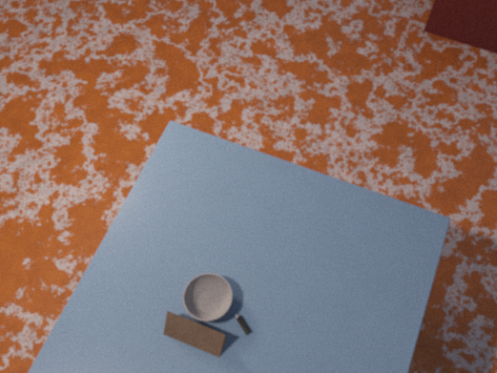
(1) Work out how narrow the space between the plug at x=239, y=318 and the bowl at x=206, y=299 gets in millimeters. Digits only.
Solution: 24
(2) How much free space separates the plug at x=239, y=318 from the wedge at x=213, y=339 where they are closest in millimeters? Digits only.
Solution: 40
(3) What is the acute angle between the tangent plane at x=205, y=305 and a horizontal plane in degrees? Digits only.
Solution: 1
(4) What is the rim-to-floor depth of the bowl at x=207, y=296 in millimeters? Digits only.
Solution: 42
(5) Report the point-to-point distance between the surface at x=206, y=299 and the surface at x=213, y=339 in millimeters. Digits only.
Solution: 101
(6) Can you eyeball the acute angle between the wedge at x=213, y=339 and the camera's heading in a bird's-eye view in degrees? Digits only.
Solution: 64
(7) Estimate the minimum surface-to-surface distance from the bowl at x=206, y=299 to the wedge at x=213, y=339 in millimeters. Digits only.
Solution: 9
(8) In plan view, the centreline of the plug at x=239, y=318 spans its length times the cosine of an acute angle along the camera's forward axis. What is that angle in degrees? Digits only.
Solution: 29
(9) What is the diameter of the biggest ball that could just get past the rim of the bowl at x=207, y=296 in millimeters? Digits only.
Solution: 98
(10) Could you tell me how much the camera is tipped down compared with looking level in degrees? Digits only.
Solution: 62
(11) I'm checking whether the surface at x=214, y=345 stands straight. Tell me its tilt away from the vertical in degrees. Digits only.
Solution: 35
